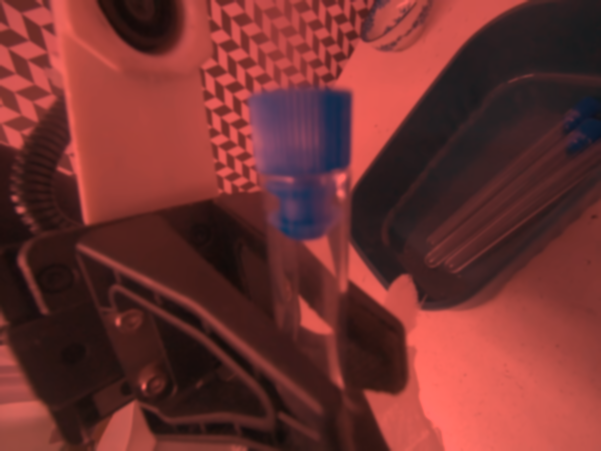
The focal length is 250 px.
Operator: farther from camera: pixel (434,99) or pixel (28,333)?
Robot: pixel (434,99)
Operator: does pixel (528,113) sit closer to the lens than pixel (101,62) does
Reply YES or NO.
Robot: NO
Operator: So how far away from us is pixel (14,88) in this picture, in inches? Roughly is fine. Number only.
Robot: 15
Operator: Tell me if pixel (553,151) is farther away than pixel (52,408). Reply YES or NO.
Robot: YES
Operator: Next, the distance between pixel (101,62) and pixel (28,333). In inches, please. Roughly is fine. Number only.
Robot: 3
